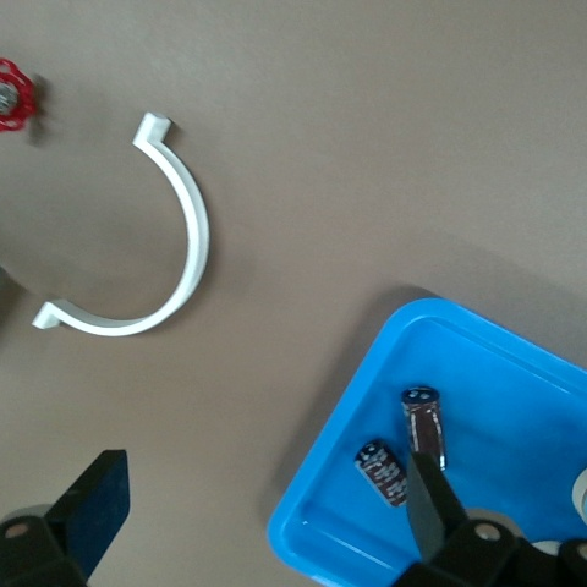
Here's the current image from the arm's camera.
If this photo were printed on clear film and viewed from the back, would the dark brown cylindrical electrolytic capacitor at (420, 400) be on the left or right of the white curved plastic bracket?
Left.
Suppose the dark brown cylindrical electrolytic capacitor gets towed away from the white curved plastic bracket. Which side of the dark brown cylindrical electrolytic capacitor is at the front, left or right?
Right.
